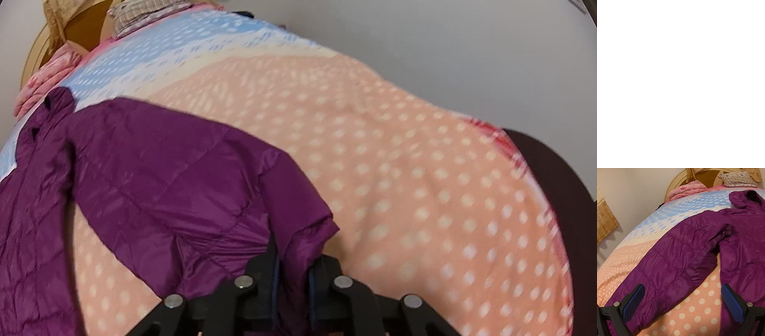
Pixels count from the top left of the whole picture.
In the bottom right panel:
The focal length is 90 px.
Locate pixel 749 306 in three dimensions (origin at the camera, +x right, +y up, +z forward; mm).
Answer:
(60, -47, 52)

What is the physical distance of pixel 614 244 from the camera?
1.246m

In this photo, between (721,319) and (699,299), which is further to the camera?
(699,299)

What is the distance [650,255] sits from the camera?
0.754ft

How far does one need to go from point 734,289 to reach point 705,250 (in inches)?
3.43

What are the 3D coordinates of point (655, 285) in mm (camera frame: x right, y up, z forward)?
(-50, -65, 165)

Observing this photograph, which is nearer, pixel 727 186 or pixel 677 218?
pixel 677 218

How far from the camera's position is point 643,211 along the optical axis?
1.855 metres

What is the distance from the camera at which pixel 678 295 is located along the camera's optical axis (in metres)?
0.140

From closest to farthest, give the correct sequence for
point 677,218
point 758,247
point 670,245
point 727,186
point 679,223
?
point 758,247 → point 670,245 → point 679,223 → point 677,218 → point 727,186

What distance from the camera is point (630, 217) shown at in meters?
1.536

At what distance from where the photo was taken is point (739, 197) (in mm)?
303

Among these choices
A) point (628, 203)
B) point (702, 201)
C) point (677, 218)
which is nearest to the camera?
point (677, 218)

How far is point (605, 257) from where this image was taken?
3.526 feet

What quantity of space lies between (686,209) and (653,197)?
1.753 meters

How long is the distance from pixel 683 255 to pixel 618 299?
7.62 inches

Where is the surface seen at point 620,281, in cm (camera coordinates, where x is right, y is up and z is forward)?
(-19.7, -9.1, 23.9)

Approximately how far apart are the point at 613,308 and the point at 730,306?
0.115m

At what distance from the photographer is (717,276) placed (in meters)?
0.145

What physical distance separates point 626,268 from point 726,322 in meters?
0.319

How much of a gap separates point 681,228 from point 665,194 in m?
1.877

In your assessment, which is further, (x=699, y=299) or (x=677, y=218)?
(x=677, y=218)

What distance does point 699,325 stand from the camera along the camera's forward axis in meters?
0.096
